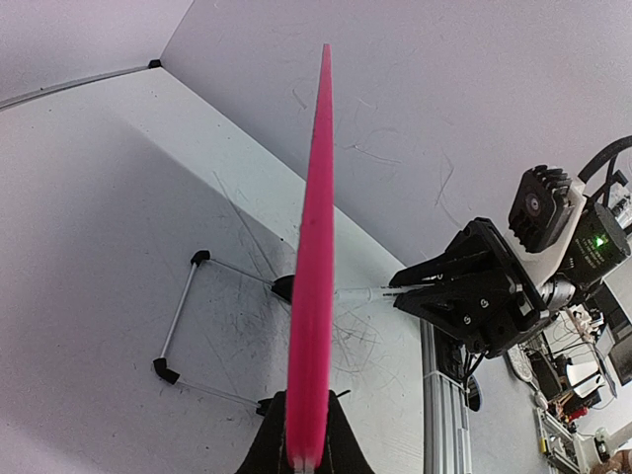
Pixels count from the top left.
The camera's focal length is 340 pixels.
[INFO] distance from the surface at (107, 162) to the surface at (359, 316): 16.0 in
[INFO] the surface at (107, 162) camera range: 13.9 in
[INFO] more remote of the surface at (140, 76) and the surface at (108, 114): the surface at (140, 76)
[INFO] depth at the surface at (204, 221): 16.0 in
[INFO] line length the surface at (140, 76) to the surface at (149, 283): 16.9 in
